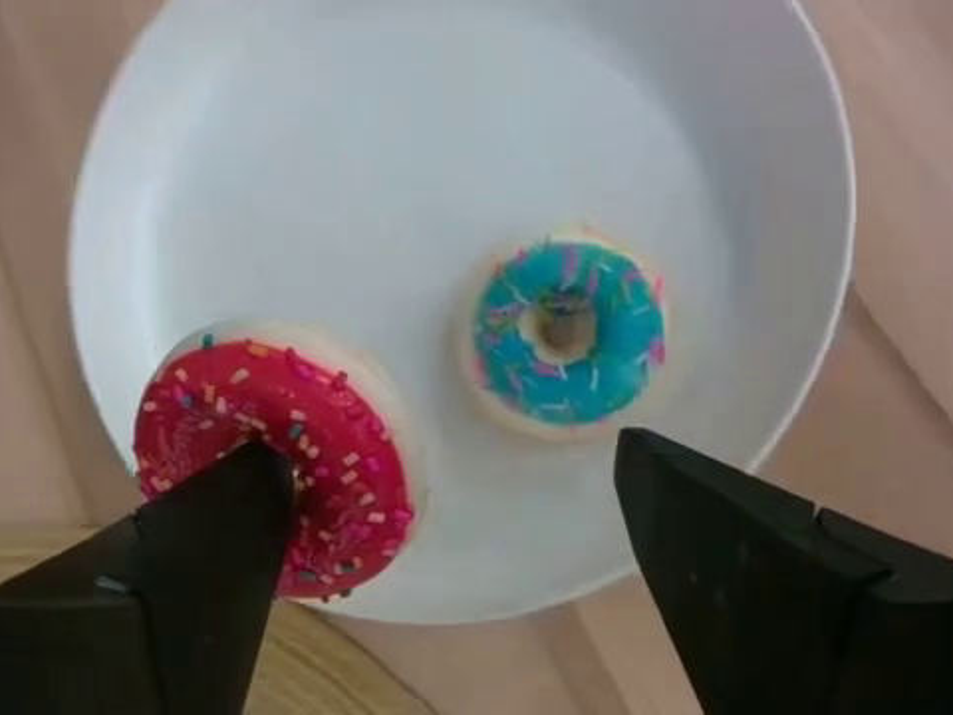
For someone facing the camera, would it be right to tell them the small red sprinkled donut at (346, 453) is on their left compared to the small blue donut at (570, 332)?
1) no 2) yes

1) no

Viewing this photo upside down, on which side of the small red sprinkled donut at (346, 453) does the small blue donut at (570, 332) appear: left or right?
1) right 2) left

2) left

